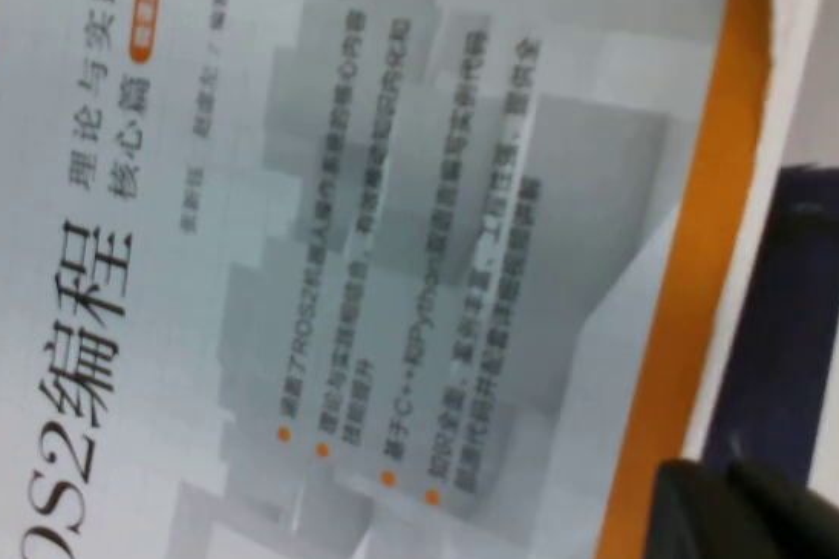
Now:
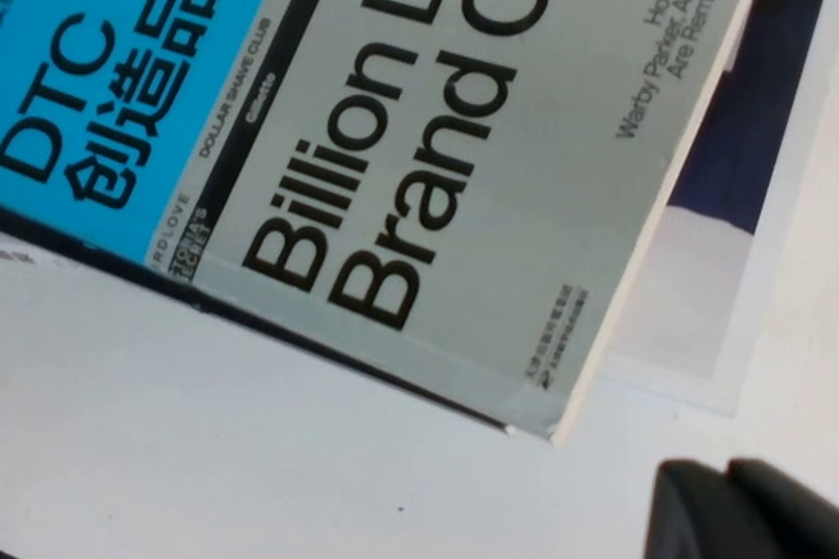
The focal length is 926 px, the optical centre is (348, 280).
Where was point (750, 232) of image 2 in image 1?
out of view
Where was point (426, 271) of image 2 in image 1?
out of view
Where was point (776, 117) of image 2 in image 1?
[802, 399]
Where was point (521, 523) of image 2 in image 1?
out of view
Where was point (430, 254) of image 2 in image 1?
out of view
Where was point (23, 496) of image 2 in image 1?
out of view
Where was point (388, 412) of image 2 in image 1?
out of view
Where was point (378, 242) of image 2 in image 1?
out of view
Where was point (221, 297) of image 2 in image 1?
out of view
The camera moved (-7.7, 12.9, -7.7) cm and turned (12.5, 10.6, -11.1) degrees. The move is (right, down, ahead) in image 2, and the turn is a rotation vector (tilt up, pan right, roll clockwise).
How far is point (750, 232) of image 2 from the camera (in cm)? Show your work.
Match in image 1: out of view, so can't triangulate
Estimated depth ≈ 26.8 cm
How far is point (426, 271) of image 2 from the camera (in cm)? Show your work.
Match in image 1: out of view, so can't triangulate
Estimated depth ≈ 24.2 cm
